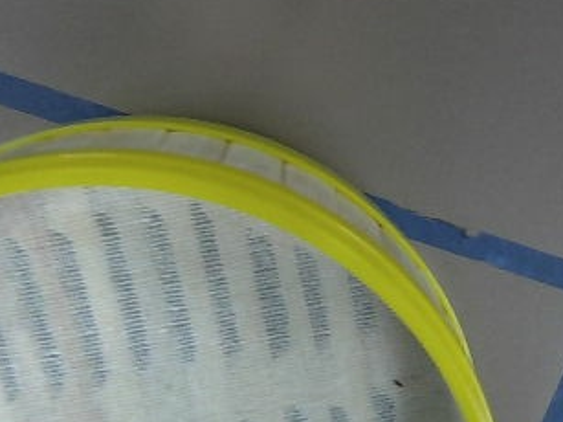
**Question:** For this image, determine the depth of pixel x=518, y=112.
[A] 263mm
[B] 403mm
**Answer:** A

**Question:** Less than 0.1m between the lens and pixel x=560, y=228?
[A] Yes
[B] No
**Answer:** B

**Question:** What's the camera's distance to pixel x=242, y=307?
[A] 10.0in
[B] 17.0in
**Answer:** A

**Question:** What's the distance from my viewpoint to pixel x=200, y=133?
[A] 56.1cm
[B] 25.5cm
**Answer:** B

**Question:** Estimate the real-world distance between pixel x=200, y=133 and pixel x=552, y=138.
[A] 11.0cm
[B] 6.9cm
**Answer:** A

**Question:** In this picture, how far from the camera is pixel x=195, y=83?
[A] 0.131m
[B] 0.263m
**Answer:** B

